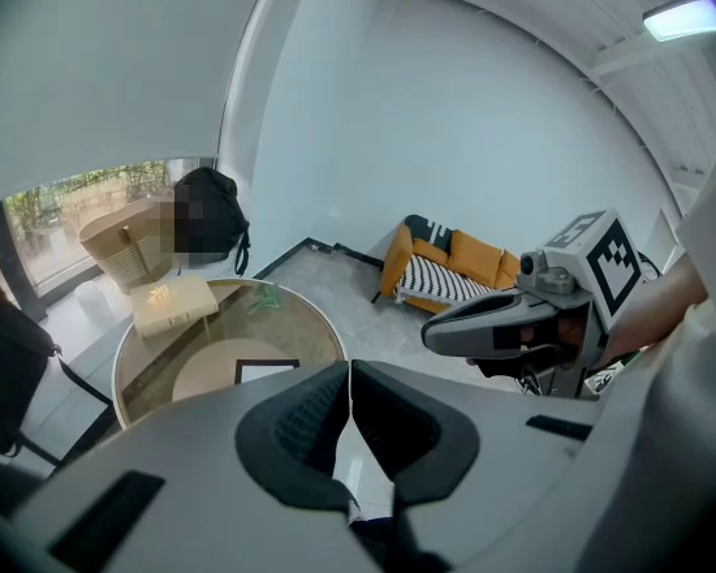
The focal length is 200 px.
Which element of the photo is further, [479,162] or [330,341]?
[479,162]

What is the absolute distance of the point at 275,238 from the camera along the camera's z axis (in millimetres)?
1320

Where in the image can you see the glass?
[259, 370]

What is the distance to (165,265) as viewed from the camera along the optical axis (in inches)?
23.00

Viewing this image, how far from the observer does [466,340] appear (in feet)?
0.463

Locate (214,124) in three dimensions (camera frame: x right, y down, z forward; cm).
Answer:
(-65.7, -72.9, 59.7)

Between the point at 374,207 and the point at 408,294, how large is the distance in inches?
37.83

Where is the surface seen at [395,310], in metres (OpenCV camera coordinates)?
(0.310, 0.204, 1.648)

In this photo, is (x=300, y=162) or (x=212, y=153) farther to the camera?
(x=300, y=162)

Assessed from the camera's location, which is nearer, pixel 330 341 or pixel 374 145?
pixel 330 341

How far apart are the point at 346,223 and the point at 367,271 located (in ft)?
1.787

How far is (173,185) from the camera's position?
0.536 m

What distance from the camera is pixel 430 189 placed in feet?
5.440

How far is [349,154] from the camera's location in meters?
1.603

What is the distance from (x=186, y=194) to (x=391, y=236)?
1.737m

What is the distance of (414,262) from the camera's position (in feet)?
5.177

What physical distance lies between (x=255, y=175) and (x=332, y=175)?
110.5cm

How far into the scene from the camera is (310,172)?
1364mm
